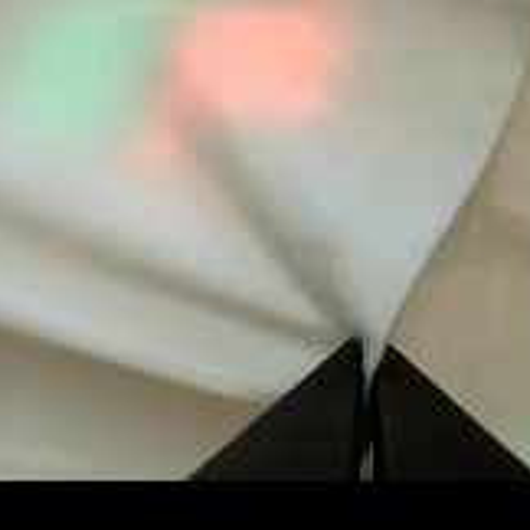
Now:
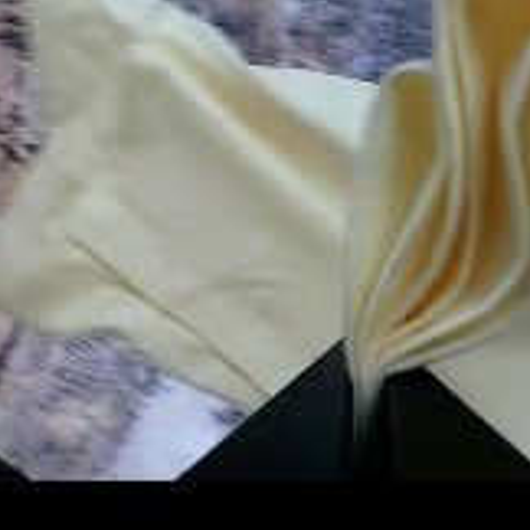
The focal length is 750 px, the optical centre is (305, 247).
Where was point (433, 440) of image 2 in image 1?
on the gripper
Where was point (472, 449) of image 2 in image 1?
on the gripper
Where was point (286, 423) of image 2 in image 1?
on the gripper
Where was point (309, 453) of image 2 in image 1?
on the gripper
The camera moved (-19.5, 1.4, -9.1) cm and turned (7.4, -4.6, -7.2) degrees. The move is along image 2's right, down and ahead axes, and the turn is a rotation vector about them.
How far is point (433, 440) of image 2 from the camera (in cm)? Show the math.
In image 1: it moves with the camera, so can't triangulate
Depth ≈ 11.5 cm
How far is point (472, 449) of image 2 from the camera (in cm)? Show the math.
In image 1: it moves with the camera, so can't triangulate
Depth ≈ 11.3 cm
